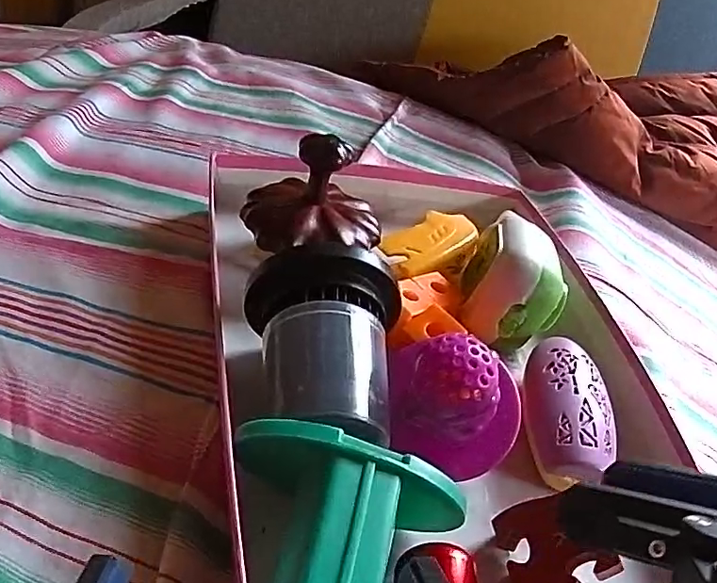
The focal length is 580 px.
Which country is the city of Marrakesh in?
Morocco
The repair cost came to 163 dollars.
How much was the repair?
The repair cost 163 dollars.
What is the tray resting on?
A striped bedsheet or cloth
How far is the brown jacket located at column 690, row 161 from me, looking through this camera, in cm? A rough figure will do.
49
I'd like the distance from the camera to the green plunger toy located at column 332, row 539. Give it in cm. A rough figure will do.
14
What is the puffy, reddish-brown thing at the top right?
It looks like a quilted jacket or blanket.
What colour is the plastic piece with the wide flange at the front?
The flanged plastic piece is green.
